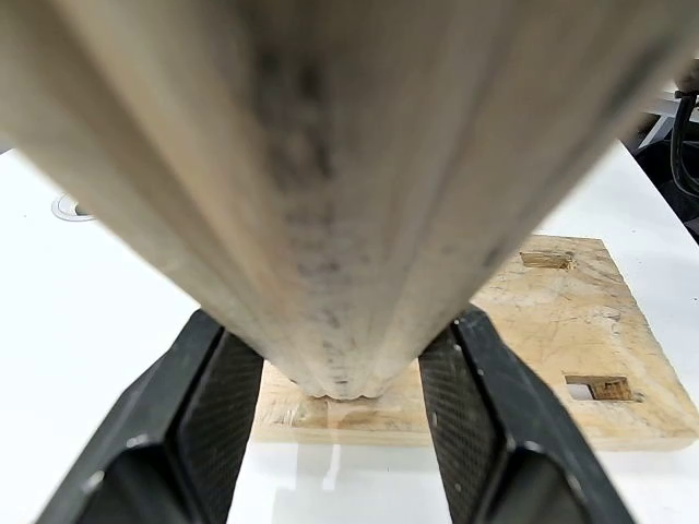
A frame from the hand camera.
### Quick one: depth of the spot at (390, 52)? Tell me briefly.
Maybe 0.031 m.

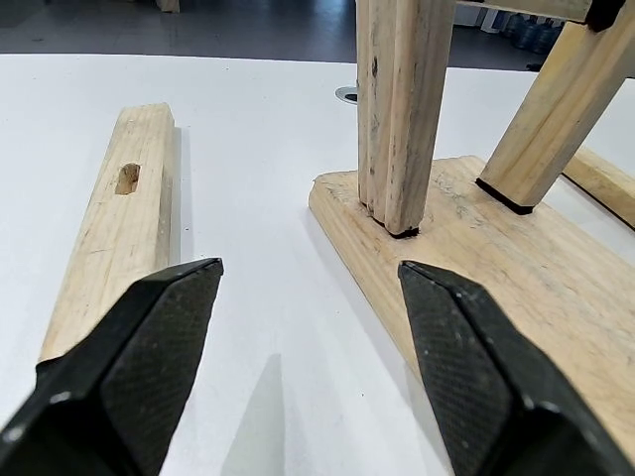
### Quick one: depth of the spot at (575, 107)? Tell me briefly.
Maybe 0.159 m.

